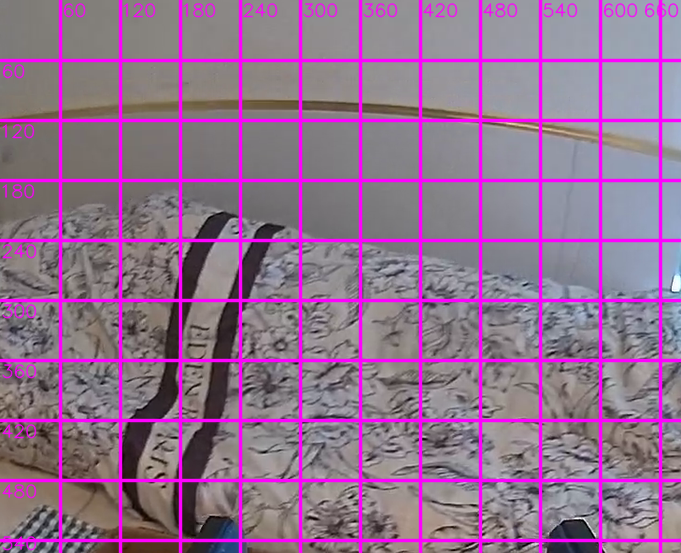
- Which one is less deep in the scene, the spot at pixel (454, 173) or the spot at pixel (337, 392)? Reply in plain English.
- That would be the spot at pixel (337, 392).
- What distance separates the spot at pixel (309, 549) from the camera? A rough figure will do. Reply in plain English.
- Maybe 64 cm.
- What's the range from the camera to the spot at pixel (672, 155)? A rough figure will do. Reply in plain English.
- It's 126 cm away.
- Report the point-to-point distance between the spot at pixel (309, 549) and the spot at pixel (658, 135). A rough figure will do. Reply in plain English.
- Just about 125 cm.
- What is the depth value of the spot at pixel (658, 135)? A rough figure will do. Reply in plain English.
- About 126 cm from the camera.
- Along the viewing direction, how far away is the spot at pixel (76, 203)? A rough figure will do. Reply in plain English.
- 153 cm from the camera.
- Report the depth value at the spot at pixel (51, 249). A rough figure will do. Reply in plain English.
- Roughly 100 cm.
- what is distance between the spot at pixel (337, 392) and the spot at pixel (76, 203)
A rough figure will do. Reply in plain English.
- The distance is about 106 cm.
